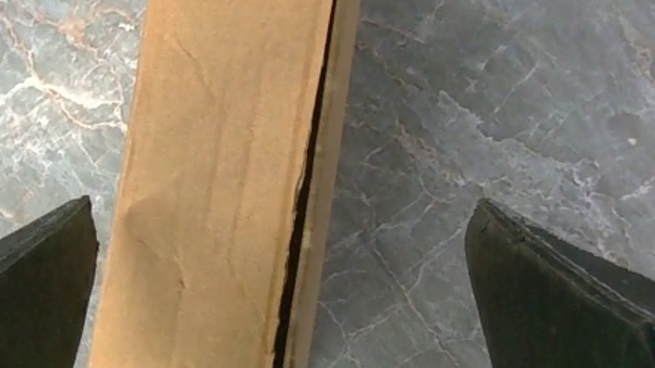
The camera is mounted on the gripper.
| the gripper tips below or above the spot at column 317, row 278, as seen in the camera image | above |
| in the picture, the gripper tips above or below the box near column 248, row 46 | below |
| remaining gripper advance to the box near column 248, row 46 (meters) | 0.040 |
